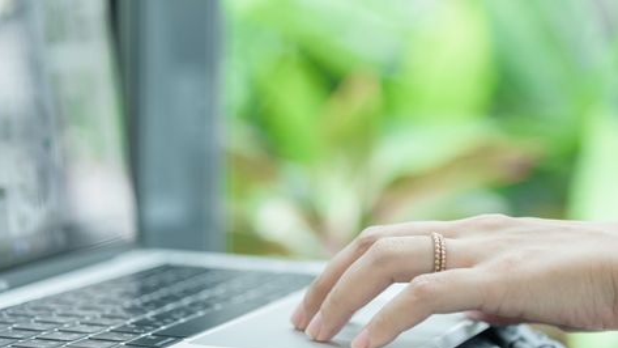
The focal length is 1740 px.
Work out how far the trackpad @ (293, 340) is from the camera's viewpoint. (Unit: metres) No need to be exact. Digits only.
0.73
